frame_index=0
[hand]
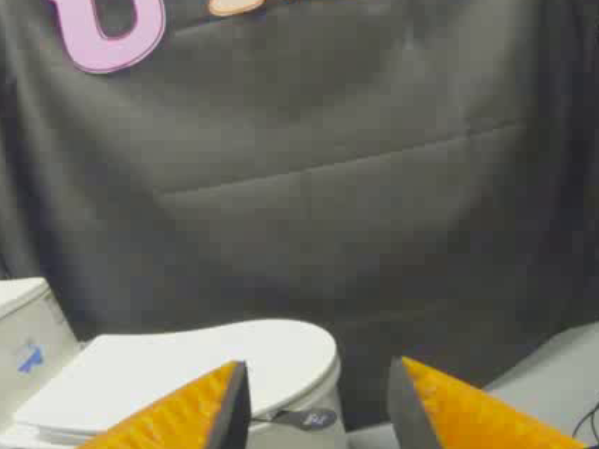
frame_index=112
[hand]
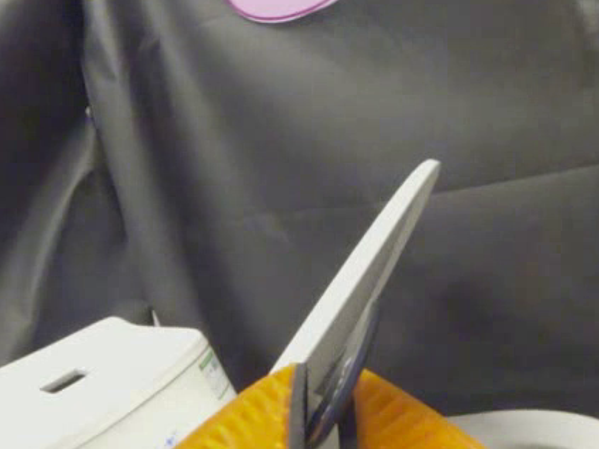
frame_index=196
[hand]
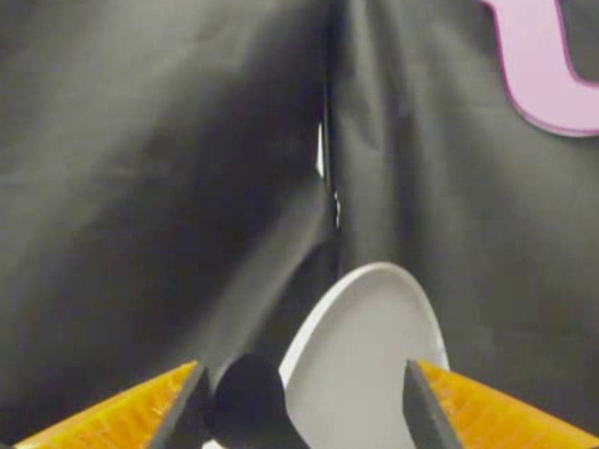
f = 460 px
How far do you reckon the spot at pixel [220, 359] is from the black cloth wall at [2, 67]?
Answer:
About 0.413 m
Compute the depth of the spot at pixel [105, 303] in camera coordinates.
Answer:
About 0.399 m
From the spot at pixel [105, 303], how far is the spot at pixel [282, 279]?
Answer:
About 0.216 m
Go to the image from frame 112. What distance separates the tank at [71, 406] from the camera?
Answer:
About 0.393 m
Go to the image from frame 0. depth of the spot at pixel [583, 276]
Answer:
About 0.893 m
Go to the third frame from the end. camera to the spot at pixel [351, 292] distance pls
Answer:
About 0.854 m
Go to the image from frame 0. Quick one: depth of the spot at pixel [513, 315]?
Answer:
About 0.858 m
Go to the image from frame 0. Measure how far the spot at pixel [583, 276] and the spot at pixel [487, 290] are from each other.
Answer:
About 0.280 m
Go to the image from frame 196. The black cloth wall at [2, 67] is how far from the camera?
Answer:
About 0.354 m
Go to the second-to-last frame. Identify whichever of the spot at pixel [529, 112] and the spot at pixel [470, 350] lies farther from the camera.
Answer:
The spot at pixel [470, 350]
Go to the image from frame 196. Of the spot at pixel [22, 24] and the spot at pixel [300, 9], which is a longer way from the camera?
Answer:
The spot at pixel [300, 9]
